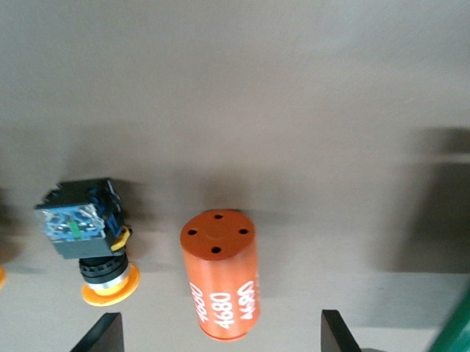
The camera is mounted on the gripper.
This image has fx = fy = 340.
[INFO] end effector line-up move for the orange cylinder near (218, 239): left 0.2 inches, then up 1.2 inches
